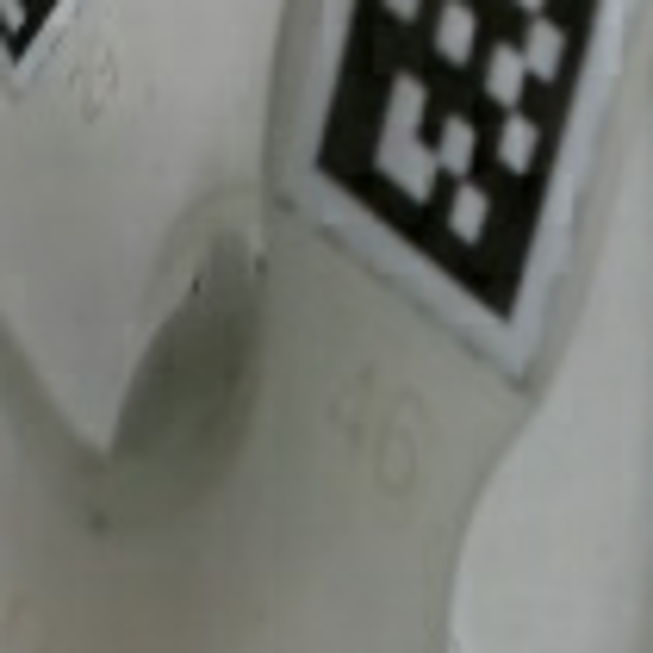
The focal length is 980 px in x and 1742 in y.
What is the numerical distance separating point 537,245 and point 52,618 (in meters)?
0.05

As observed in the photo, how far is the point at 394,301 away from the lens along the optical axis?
87mm

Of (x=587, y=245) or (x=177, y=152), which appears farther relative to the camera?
(x=177, y=152)

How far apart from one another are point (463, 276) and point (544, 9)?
14 mm

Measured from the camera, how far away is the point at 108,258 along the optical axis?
196 mm

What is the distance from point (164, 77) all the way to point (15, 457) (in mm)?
111

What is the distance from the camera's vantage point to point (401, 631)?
0.09 m

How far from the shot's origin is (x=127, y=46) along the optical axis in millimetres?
191

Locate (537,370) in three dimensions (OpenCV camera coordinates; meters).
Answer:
(0.019, 0.002, 0.089)

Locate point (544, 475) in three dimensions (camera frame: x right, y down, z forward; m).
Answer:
(0.046, 0.018, 0.208)

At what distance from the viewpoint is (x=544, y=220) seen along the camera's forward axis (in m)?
0.09

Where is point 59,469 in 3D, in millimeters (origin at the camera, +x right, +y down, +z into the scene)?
(-24, 7, 88)

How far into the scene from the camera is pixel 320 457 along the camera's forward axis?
0.290 feet

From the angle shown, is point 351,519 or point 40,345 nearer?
point 351,519

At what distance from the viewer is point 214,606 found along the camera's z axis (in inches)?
3.52

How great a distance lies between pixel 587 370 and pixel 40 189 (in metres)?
0.11

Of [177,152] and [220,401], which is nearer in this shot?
[220,401]

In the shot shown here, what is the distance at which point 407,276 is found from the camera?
0.286 feet

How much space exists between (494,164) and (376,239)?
11mm

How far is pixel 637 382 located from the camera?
8.12 inches

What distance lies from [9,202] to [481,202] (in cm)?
13.0
